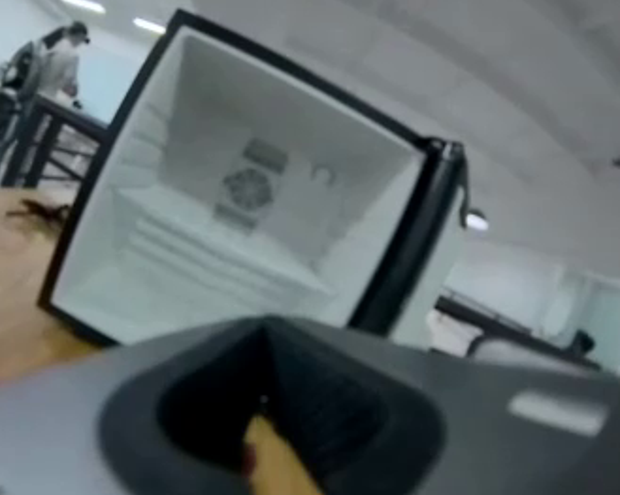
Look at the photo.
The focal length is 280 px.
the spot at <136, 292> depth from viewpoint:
0.434 m
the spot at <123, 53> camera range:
3.426 m
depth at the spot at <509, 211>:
4.969 m
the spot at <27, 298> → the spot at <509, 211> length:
6.287 m
